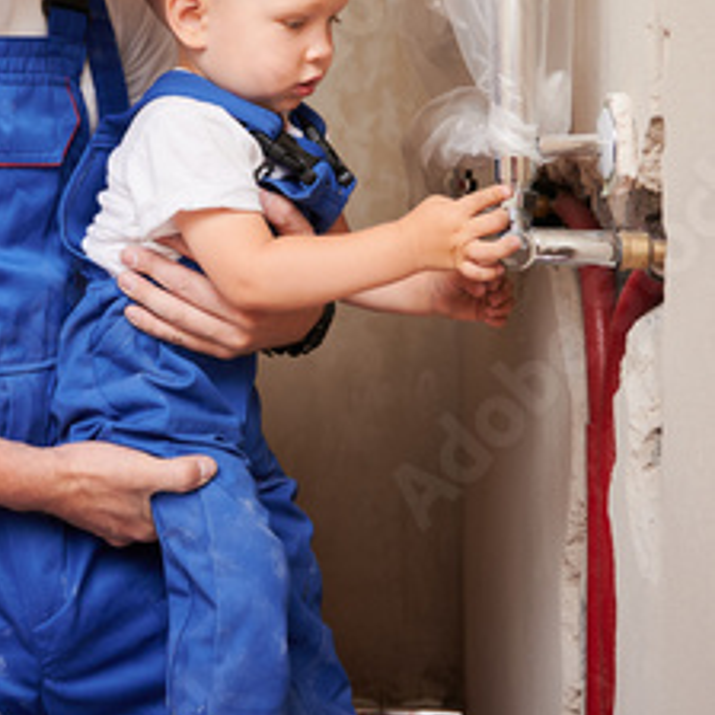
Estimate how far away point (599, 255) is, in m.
1.205
